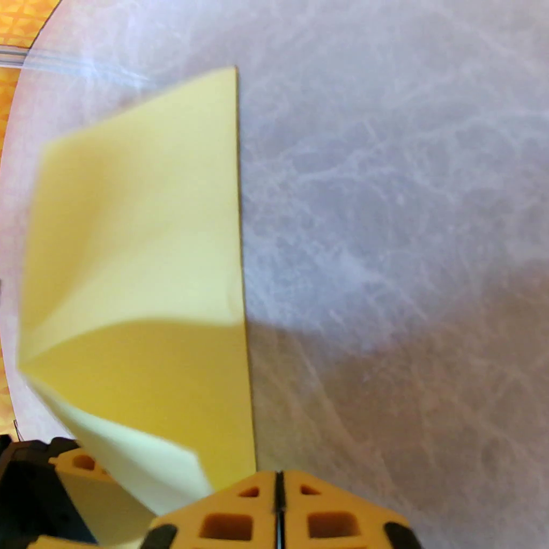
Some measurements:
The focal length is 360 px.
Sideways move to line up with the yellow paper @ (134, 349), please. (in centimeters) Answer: 5.2 centimeters left
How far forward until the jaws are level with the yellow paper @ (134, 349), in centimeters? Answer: 4.2 centimeters
